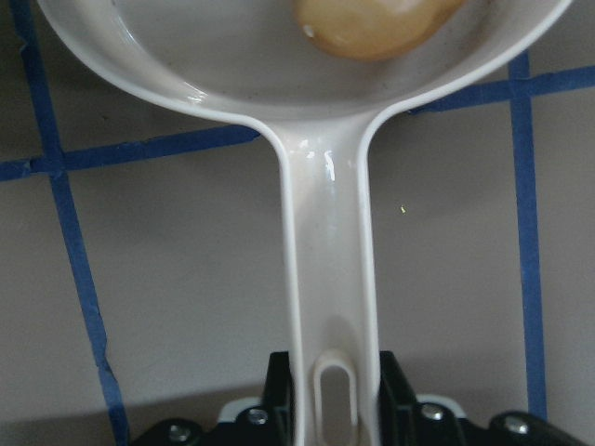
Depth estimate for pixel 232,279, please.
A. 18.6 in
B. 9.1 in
B

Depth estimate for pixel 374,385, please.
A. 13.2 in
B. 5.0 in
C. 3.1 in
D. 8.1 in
B

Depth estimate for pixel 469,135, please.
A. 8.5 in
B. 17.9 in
A

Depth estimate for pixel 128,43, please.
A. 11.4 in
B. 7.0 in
B

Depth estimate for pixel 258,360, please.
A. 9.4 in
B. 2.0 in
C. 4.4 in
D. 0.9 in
A

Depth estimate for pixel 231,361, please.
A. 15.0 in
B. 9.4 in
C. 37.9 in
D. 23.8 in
B

